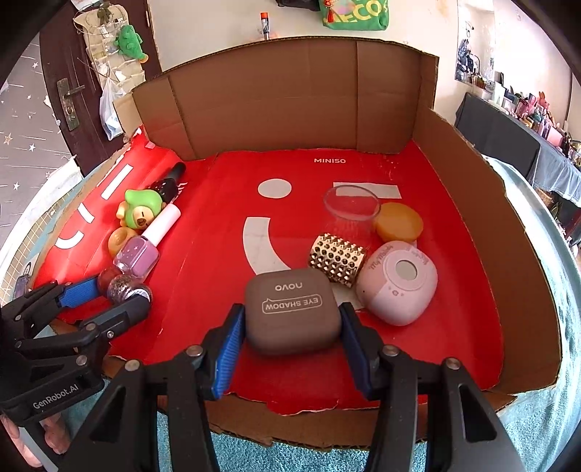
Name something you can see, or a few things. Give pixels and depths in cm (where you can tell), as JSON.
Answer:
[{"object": "amber lid", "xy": [399, 221], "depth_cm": 14.3}, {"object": "clear cup", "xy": [350, 207]}, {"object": "black polish bottle", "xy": [168, 185], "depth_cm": 20.5}, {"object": "gold studded cylinder", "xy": [337, 260], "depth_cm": 12.6}, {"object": "brown eye shadow case", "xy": [292, 309], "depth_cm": 10.7}]

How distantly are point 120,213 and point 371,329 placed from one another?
219 millimetres

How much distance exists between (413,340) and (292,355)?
0.07 m

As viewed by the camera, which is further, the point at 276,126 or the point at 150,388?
the point at 276,126

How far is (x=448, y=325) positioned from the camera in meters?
0.11

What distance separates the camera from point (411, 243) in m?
0.14

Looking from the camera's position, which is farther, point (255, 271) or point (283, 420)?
point (255, 271)

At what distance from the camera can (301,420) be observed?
0.238 feet

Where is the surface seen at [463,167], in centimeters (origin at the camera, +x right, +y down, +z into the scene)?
(12.5, -6.1, 11.6)

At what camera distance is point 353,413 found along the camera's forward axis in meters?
0.08

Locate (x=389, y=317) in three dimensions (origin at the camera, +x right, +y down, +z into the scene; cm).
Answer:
(5.2, 3.5, 10.8)

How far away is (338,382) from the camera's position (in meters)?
0.10

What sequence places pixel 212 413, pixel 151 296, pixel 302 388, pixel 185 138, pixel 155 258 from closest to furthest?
pixel 212 413 → pixel 302 388 → pixel 151 296 → pixel 155 258 → pixel 185 138

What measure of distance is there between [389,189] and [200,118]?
232 mm

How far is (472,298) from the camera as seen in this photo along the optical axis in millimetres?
102

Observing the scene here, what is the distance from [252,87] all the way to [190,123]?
0.09m

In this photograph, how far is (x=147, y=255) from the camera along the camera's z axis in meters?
0.15

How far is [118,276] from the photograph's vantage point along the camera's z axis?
12.7cm
